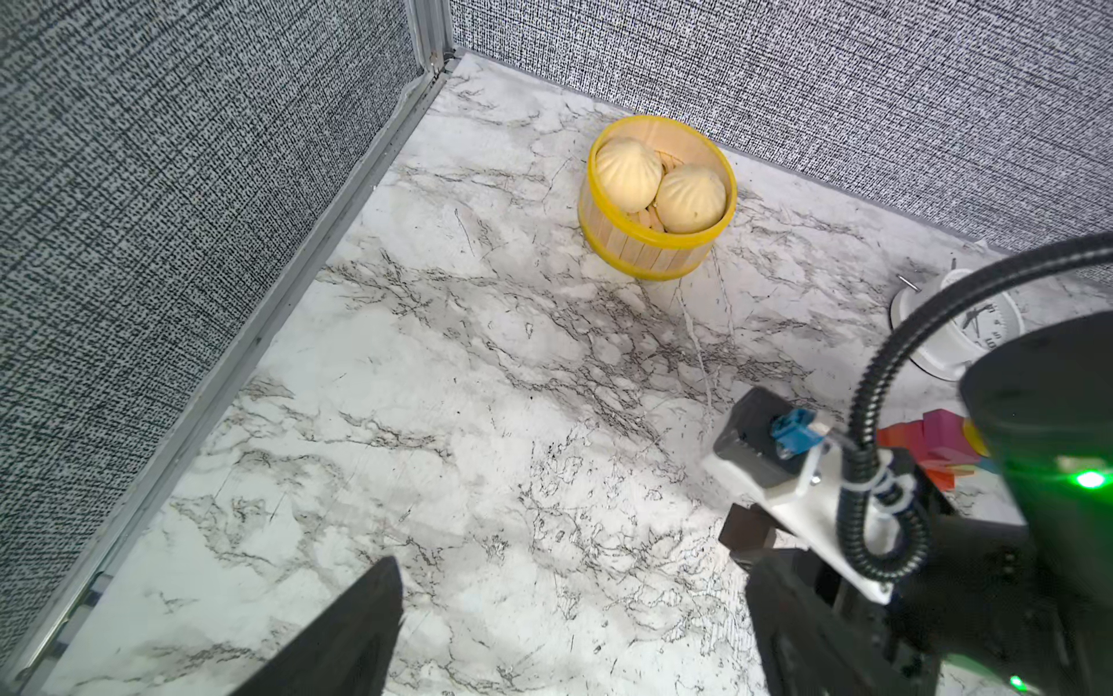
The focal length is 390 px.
Which half of the photo would you search to find the white alarm clock, left or right?
a: right
b: left
a
To slide the white alarm clock away from the centre of the photo, which side of it should you push on, right or left?
a: left
b: right
a
